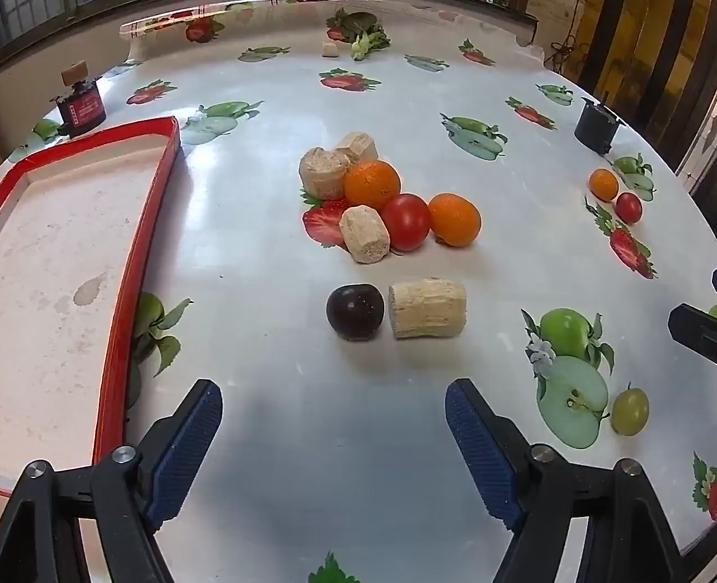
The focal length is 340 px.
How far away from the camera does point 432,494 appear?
131mm

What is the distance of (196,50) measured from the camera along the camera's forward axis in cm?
45.6

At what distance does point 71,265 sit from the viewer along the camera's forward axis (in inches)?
6.83

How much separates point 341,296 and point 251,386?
0.199 feet

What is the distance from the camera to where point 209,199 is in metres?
0.222

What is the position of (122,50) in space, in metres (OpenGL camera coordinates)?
(-0.984, 1.043, -0.925)

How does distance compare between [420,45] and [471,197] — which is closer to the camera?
[471,197]

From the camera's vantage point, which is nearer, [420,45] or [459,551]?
[459,551]

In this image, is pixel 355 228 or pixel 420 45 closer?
pixel 355 228

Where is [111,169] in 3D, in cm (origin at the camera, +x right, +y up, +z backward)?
(-22.0, 11.1, -23.5)

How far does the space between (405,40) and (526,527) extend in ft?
2.322

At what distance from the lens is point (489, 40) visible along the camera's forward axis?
54.8cm

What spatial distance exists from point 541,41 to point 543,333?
156.4 centimetres

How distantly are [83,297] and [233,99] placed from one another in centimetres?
27.5

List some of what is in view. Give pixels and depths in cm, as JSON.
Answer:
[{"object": "dark plum", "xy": [355, 312], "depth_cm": 15.8}, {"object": "cork", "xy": [426, 308], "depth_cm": 16.4}, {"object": "red-rimmed tray", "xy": [142, 238], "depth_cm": 16.8}, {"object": "red tomato", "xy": [405, 222], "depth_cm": 19.4}]

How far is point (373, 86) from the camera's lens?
14.45 inches

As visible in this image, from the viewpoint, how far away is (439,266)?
208 millimetres

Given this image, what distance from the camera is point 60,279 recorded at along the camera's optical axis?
0.166m
